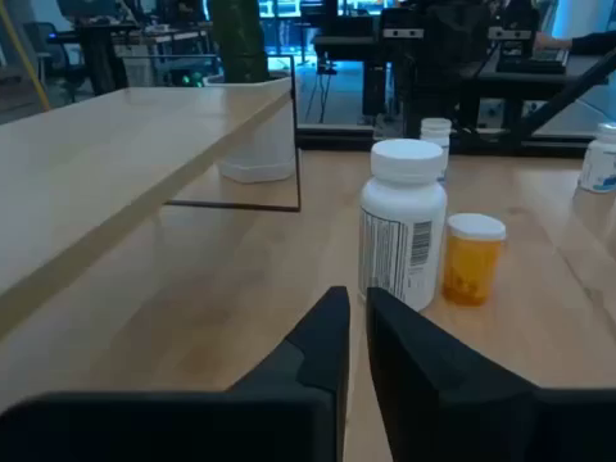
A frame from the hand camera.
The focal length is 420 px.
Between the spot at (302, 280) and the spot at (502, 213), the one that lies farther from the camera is the spot at (502, 213).
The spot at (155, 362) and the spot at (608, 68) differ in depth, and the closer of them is the spot at (155, 362).
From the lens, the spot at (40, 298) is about 14.6 cm away.
